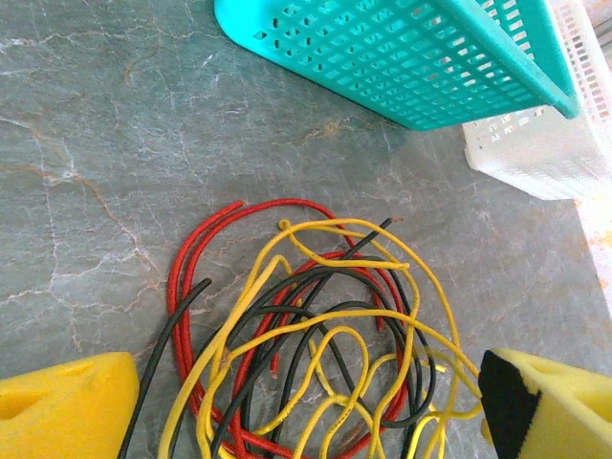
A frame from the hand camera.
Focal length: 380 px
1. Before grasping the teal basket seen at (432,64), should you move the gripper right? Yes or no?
Yes
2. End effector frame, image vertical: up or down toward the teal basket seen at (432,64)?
up
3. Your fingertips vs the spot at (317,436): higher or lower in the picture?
Higher
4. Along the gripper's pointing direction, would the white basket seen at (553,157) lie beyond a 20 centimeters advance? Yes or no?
Yes
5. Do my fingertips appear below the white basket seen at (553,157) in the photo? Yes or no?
Yes
